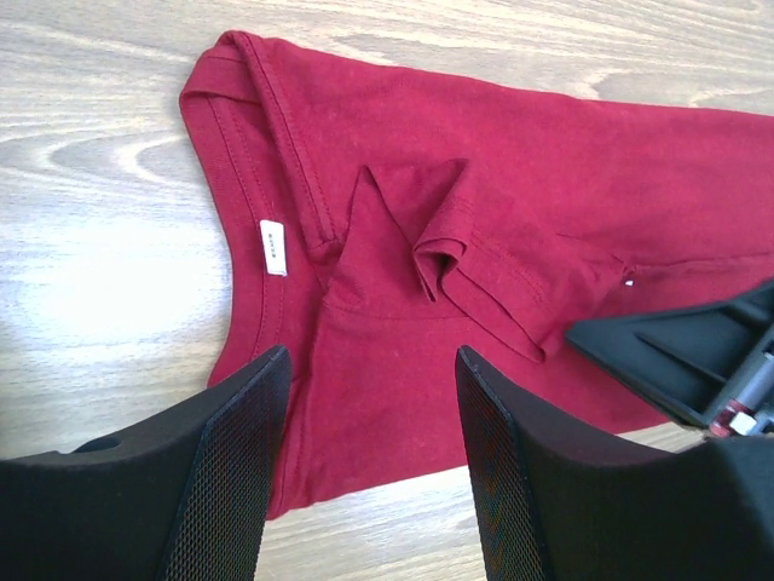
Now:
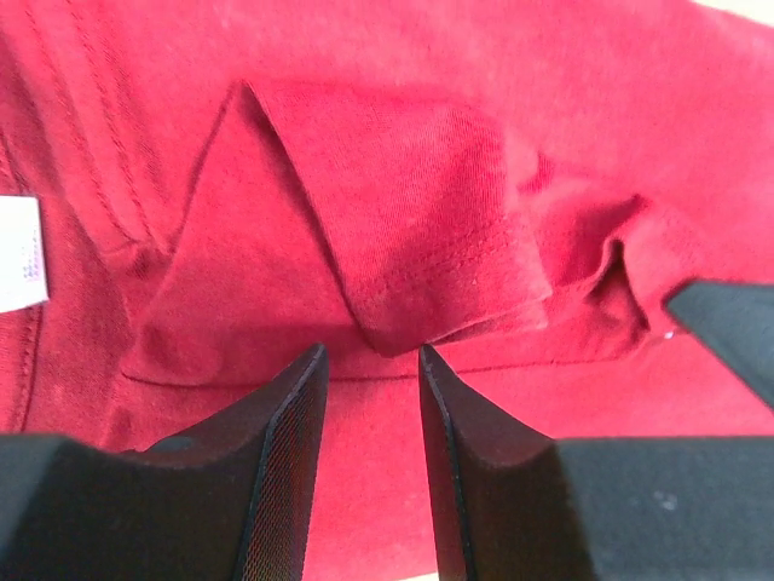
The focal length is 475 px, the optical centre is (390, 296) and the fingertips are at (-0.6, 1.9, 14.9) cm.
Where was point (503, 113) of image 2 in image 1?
[489, 166]
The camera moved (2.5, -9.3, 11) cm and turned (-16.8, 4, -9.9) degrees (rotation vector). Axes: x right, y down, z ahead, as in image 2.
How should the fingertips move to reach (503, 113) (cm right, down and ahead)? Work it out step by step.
In image 1: (489, 166)
Lens distortion: small
With the camera's turn undone = (489, 166) rotated by (16.8, -4, 9.9) degrees = (501, 22)
Parallax in y = 22 − 113 = -91 px
Pixels from centre = 22 − 296 = -274 px
Depth = (focal length × move down − pixels from centre × move ahead) ÷ parallax = (475 × (-9.3) − (-274) × 11) ÷ (-91) = (-4417.5 − (-3014)) ÷ (-91) = -1403.5 ÷ (-91) = 15.4 cm
Right of the camera = (x − centre x) × depth ÷ focal length = (503 − 390) × 15.4 ÷ 475 = 3.7 cm
Down from the camera = (y − centre y) × depth ÷ focal length = (113 − 296) × 15.4 ÷ 475 = -5.9 cm
From the fingertips = (right, down, depth) − fingertips = (3.7, -5.9, 15.4) − (-0.6, 1.9, 14.9) = (4.3, -7.8, 0.5) cm
Between the fingers? no
